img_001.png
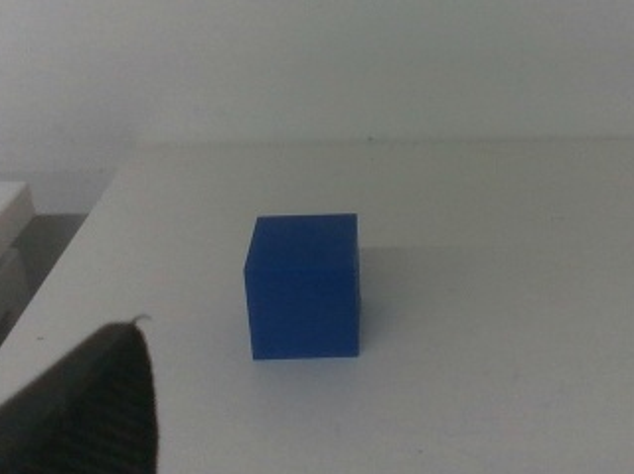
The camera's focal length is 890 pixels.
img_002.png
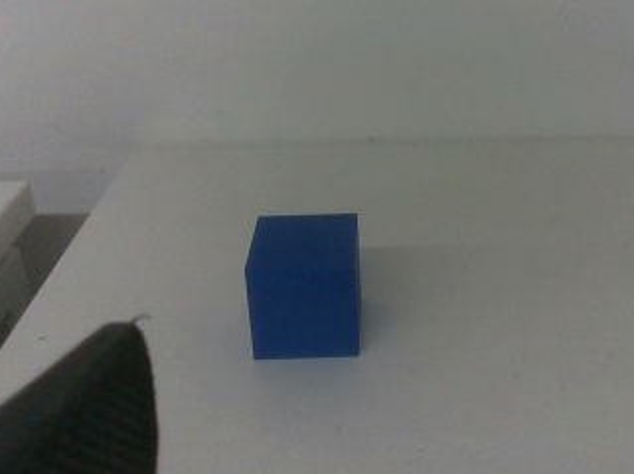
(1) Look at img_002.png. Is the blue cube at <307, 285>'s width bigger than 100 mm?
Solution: no
